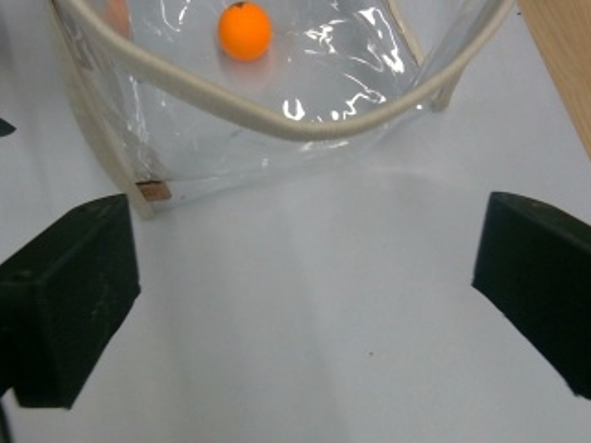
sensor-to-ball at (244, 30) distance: 28.7 centimeters
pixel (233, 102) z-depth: 9.8 centimeters
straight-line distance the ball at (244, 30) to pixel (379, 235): 17.9 centimeters
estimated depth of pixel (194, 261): 29.6 centimeters
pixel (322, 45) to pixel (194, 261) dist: 19.8 centimeters
